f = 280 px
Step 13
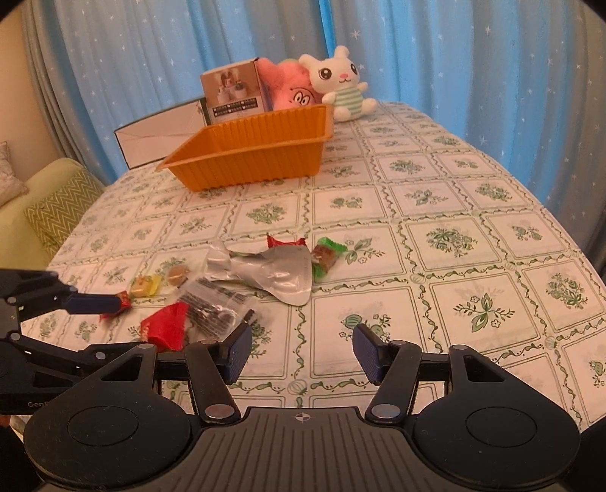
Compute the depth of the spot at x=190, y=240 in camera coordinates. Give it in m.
0.341 meters from the camera.
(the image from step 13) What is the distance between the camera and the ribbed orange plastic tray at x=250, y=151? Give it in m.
Roughly 0.365 meters from the viewpoint.
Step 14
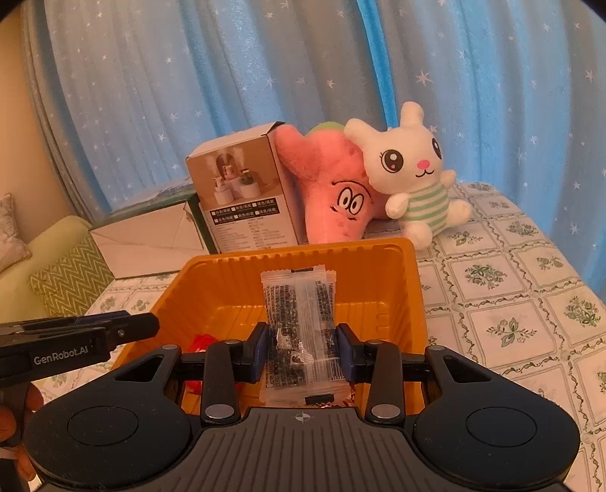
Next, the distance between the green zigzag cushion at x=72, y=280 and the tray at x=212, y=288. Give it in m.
About 0.976 meters, straight-line.
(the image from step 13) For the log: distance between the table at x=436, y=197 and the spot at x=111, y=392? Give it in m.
It comes to 0.359 meters.
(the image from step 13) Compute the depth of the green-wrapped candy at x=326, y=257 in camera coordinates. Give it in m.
About 0.259 meters from the camera.
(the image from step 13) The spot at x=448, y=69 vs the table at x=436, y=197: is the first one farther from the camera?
Yes
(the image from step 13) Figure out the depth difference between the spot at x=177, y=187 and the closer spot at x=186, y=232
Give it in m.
I'd say 0.118 meters.
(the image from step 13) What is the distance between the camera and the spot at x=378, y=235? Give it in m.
It's roughly 0.286 meters from the lens.
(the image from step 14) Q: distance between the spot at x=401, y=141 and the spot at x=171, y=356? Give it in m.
0.343 meters
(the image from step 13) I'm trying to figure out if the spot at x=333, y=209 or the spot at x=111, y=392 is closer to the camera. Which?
The spot at x=111, y=392 is closer.
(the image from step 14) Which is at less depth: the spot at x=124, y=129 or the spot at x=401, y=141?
That's the spot at x=401, y=141.
